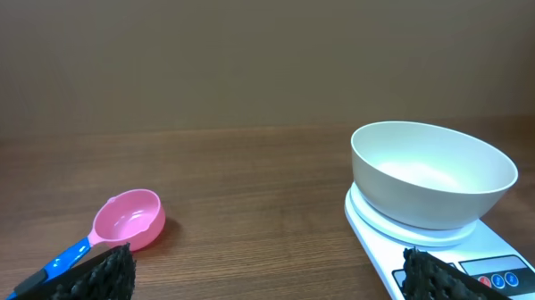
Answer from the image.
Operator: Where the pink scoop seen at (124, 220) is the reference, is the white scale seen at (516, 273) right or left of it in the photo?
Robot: Right.
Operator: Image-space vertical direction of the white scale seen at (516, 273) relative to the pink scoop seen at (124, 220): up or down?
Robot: Down.
